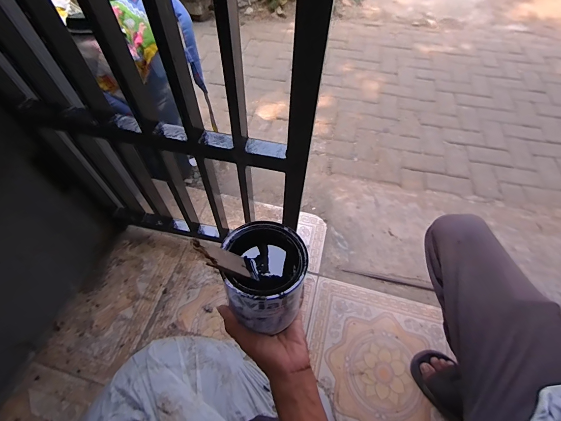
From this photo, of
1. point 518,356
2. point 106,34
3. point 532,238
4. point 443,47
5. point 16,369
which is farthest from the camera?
point 443,47

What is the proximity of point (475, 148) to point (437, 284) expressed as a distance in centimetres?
116.3

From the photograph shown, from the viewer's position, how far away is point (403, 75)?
5.766ft

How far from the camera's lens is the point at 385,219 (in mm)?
1101

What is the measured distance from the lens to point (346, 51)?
78.61 inches

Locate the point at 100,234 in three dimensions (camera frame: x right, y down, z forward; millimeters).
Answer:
(-521, 69, 849)

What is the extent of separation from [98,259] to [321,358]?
2.272ft

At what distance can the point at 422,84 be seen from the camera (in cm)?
171.1

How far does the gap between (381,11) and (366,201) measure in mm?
1838

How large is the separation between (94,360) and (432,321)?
0.87 meters

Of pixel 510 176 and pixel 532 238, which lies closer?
pixel 532 238

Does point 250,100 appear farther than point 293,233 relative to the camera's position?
Yes

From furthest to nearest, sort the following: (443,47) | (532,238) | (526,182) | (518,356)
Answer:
(443,47) > (526,182) > (532,238) > (518,356)

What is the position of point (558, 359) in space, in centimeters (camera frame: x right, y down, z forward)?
(43.8, 23.4, 46.3)

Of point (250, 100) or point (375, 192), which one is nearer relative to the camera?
point (375, 192)

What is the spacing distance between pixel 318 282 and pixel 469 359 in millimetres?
406

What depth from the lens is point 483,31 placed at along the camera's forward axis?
2.12 meters

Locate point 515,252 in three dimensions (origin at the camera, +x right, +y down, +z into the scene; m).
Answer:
(0.831, 0.149, 1.041)

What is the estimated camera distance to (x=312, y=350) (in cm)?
74.5

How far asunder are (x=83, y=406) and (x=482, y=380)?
82.3cm

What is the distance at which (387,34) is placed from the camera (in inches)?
81.58

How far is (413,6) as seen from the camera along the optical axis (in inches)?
88.11

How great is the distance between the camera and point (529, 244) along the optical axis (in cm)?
107.4
